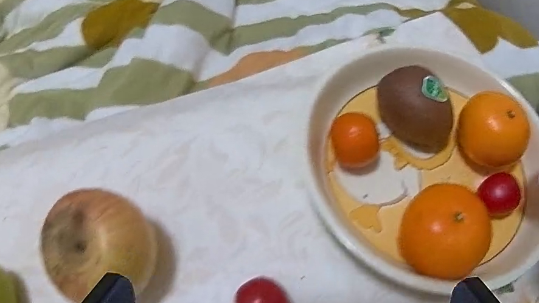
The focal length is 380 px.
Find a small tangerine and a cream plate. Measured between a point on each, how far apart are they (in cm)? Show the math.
Small tangerine: pixel (354, 139), depth ≈ 23.7 cm
Cream plate: pixel (331, 83), depth ≈ 26.7 cm
Gap across the image ≈ 4.5 cm
Depth gap = 26.7 - 23.7 = 3.0 cm
Straight-line distance = √(gap across the image² + depth gap²) = √(4.5² + 3.0²) = 5.4 cm
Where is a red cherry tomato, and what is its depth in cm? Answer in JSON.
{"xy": [499, 192], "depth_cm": 23.1}
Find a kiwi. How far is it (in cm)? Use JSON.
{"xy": [415, 115], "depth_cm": 24.8}
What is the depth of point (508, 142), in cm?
23.1
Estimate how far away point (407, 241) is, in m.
0.208
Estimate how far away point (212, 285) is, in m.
0.225
